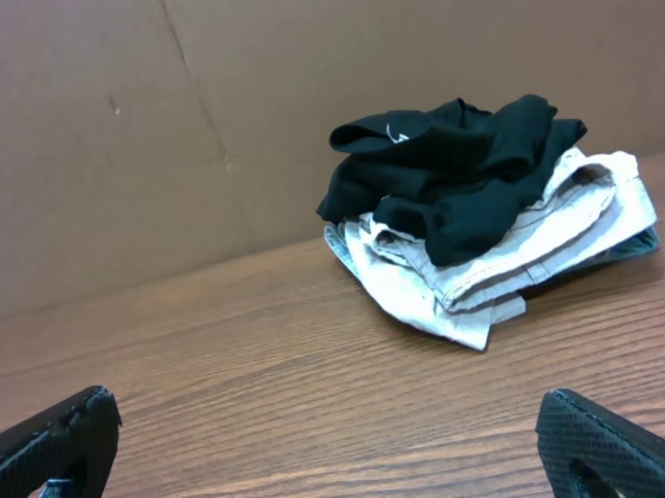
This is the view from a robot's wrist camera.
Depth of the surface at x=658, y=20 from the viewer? 55.2 centimeters.
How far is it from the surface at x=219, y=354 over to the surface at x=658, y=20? 65.3 centimeters or so.
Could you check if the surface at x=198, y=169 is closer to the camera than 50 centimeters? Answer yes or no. No.
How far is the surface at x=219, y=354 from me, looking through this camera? Approximately 44.8 centimeters.
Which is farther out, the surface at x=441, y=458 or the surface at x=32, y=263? The surface at x=32, y=263, I'd say.
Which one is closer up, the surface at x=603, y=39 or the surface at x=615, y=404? The surface at x=615, y=404 is in front.
